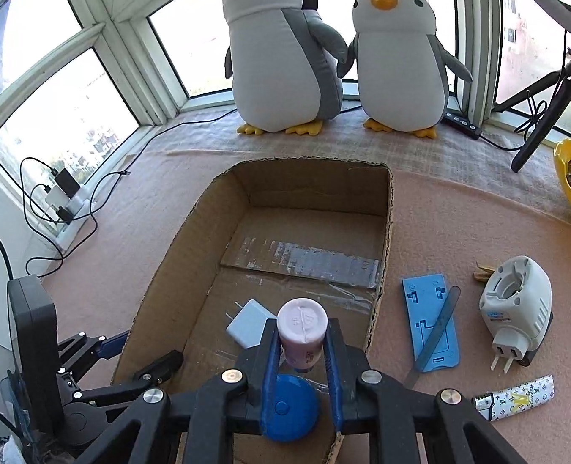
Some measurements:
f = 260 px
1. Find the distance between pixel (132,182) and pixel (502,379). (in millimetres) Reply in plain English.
Looks like 634 mm.
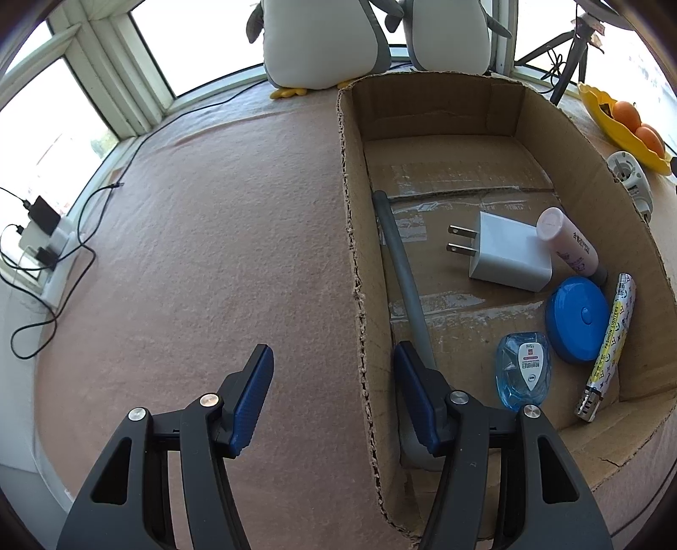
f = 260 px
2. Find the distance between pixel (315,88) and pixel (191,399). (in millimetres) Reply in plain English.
Looks like 377 mm.
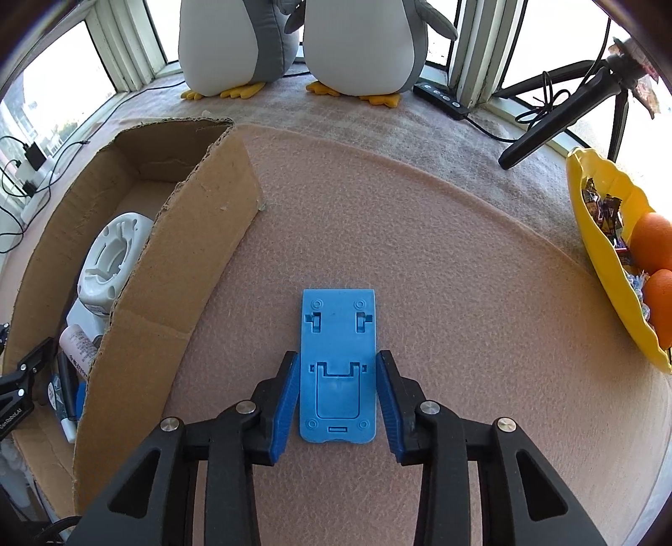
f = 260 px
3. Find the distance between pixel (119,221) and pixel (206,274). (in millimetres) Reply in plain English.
Looks like 60 mm.
